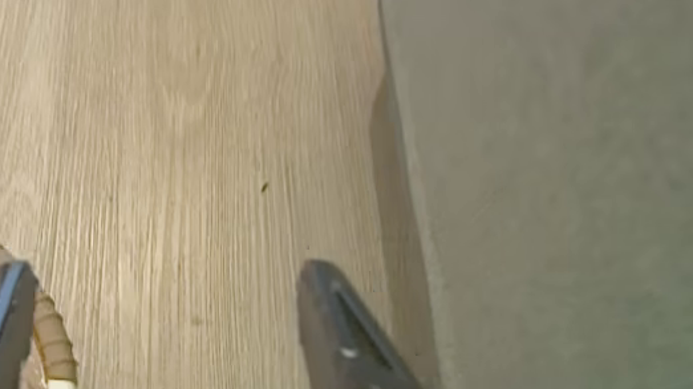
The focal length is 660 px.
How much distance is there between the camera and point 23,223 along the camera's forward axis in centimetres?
35.2

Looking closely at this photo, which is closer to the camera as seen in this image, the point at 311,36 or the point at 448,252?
the point at 448,252

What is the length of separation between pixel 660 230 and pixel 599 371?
0.123 ft

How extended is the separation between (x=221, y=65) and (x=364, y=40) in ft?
0.315

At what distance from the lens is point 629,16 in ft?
0.504

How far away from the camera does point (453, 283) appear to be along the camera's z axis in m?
0.244

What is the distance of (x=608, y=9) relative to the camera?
160 millimetres

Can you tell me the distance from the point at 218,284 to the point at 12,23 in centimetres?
24.0

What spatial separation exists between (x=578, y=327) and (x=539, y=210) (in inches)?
1.22

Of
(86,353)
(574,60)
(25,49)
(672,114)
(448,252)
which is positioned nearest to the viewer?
(672,114)

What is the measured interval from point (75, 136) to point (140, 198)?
62 mm

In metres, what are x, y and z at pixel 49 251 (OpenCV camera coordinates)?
(-0.167, 0.034, 0.348)

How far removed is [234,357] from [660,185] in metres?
0.246

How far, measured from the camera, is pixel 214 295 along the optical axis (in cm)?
35.6

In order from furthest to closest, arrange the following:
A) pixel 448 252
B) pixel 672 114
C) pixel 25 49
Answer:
pixel 25 49 > pixel 448 252 > pixel 672 114

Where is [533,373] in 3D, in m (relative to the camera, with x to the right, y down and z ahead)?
(0.047, 0.047, 0.193)

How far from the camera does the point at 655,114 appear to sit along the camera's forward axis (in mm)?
148

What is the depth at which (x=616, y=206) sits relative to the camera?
15.9cm

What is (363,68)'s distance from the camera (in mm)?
437

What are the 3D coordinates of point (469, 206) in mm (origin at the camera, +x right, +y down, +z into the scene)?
(37, 3, 230)

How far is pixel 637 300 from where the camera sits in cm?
15.3

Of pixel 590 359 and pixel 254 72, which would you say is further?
pixel 254 72

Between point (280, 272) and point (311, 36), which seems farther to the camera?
point (311, 36)
